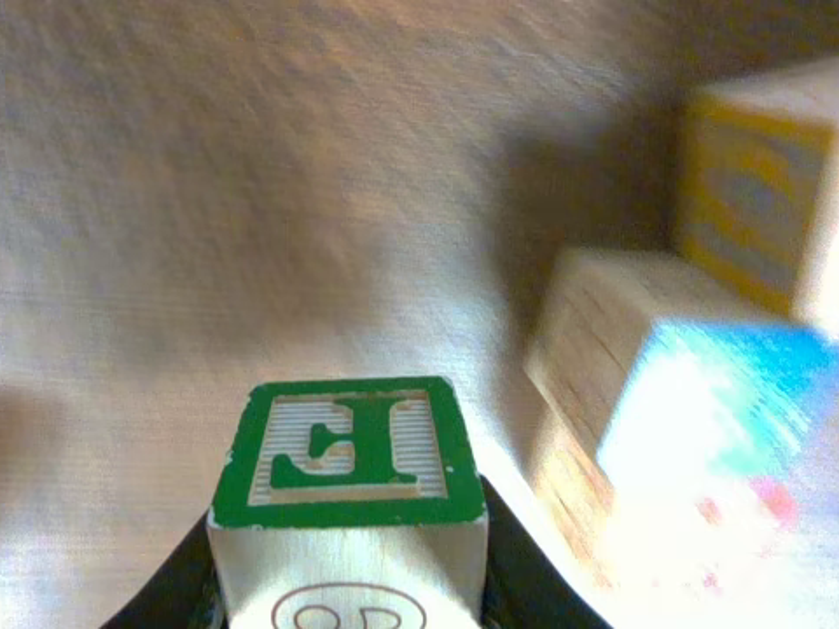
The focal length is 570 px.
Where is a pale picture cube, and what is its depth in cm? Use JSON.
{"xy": [693, 385], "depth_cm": 8.5}
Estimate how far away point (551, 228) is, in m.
0.10
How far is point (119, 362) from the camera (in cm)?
10.9
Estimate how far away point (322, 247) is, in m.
0.10
